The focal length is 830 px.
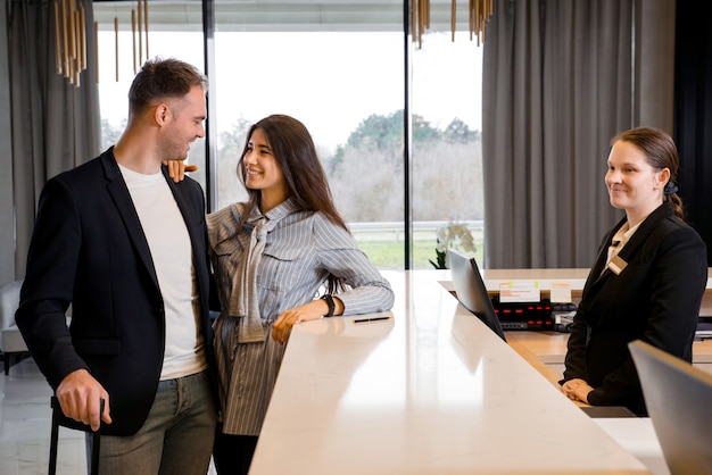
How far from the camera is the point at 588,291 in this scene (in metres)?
2.43

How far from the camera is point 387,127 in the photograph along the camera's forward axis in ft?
22.7

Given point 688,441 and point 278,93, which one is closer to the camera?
point 688,441

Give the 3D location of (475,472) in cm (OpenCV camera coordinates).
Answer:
(15, 30, 105)

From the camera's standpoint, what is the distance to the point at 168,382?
76.0 inches

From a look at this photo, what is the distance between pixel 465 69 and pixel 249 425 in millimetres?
5156

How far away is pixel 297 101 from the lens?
22.8 ft

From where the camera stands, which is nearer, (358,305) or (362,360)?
(362,360)

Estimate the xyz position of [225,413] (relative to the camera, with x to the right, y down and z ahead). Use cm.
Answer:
(-32, 43, 204)

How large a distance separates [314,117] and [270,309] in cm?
499

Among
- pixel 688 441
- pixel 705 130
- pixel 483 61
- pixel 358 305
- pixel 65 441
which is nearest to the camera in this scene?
pixel 688 441

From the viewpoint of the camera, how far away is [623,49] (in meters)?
6.46

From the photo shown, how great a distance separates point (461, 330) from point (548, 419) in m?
0.80

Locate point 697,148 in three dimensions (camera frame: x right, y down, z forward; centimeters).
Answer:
(239, -63, 580)

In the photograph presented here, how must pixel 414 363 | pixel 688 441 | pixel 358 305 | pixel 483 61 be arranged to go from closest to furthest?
1. pixel 688 441
2. pixel 414 363
3. pixel 358 305
4. pixel 483 61

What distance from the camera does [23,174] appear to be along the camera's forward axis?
6816 mm

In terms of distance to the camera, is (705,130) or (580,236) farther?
(580,236)

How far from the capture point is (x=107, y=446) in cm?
185

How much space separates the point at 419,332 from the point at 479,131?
4983 millimetres

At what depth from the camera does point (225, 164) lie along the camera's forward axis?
6977mm

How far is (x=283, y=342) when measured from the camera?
2012 millimetres

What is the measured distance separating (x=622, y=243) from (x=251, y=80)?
502cm

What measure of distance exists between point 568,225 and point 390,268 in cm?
151
